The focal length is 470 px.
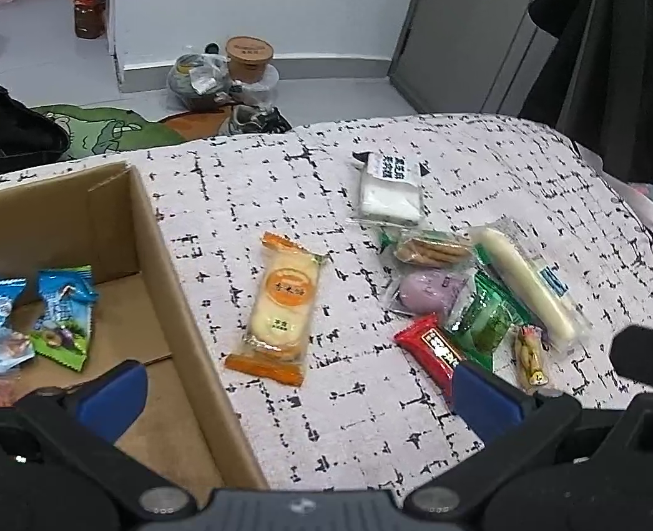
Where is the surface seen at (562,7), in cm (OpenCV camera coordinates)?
(40.9, -43.3, 62.7)

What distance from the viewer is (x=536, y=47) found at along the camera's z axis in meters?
1.016

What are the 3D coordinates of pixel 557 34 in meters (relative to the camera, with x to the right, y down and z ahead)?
(0.414, -0.402, 0.671)

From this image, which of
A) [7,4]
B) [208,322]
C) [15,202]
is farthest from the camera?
[7,4]

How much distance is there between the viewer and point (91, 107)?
1.148 metres

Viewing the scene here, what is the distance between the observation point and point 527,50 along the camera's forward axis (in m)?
1.044

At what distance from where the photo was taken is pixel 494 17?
1.105 metres

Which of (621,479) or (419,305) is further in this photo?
(419,305)

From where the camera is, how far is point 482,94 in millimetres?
1232

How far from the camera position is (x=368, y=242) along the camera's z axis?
1.243ft

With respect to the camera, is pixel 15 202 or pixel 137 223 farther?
pixel 137 223

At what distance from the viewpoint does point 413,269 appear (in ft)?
1.122

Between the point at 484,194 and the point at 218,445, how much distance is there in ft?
1.110

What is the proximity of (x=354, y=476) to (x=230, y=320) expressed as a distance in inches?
5.19

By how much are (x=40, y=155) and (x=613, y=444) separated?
1.060 metres

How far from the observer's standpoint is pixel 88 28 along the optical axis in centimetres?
133.3

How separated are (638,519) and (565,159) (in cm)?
54.5

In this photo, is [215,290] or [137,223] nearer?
[137,223]

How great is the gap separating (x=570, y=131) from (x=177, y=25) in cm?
110.4

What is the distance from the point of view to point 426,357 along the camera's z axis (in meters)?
0.308

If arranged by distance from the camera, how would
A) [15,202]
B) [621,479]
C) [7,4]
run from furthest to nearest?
[7,4] > [15,202] > [621,479]

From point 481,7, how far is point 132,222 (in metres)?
1.261

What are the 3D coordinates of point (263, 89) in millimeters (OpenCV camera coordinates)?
(-172, -494, 1228)
